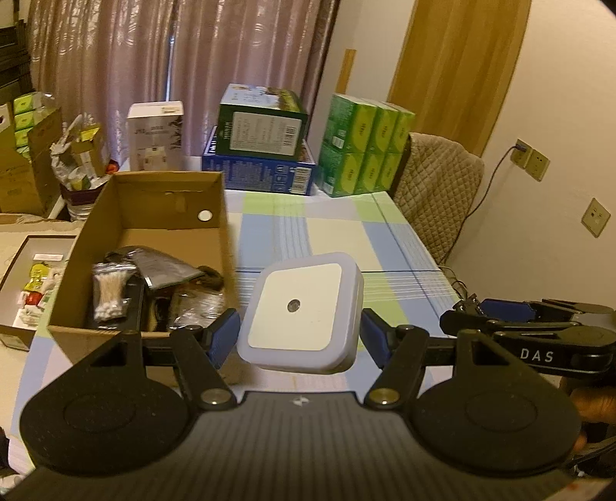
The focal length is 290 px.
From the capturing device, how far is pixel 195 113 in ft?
4.74

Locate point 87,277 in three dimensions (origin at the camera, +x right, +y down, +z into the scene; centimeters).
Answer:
(-29.6, 4.6, 31.5)

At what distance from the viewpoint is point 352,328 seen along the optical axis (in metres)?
0.12

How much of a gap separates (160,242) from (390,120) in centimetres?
63.2

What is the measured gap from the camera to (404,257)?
629 millimetres

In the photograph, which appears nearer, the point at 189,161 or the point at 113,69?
the point at 189,161

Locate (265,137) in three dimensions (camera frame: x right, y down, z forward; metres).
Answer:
(-0.079, -0.243, 0.621)

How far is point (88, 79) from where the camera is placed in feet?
3.62

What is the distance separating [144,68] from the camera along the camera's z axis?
3.927ft

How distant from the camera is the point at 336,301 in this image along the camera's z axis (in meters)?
0.13

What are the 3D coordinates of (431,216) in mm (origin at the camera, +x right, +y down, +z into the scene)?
(507, -106, 1026)

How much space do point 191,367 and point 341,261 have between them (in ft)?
0.30

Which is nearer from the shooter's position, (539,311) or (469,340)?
(469,340)

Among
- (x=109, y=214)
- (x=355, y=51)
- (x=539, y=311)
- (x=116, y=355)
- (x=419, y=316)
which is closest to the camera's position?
(x=116, y=355)

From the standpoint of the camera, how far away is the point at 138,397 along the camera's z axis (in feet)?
0.17

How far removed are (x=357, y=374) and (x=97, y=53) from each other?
1.87 metres

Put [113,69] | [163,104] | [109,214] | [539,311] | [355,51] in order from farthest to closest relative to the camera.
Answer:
[113,69] > [355,51] > [163,104] > [109,214] > [539,311]

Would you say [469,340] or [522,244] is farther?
[522,244]

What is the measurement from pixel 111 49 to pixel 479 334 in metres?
1.84

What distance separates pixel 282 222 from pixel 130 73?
1.39 meters

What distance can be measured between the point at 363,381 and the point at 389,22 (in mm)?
1019

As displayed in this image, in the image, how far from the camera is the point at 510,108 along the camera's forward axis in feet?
2.60

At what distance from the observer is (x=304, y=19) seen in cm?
116.9
